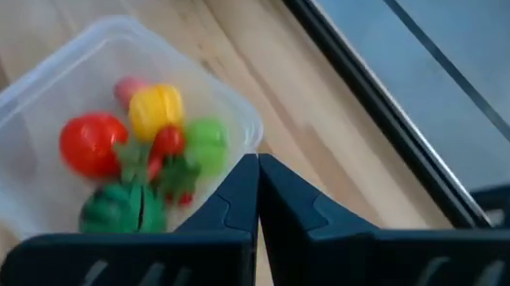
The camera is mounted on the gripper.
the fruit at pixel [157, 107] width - 0.04 metres
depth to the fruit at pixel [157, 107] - 0.26 metres
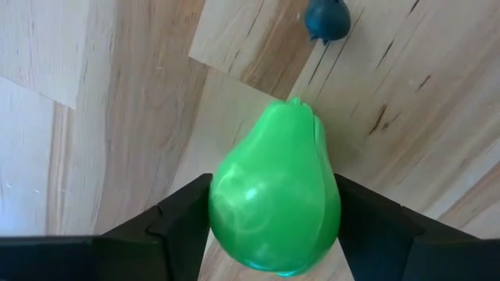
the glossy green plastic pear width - 0.04 metres
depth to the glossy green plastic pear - 0.08 metres
